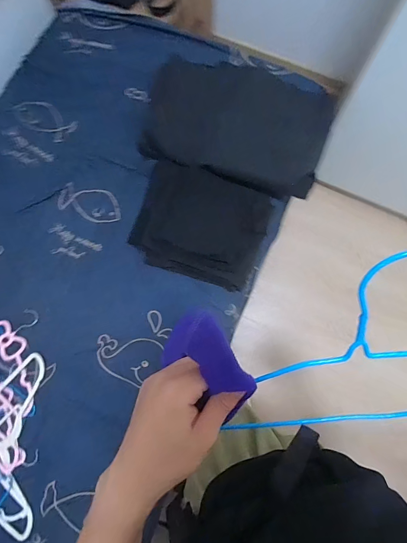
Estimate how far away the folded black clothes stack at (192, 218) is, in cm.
87.9
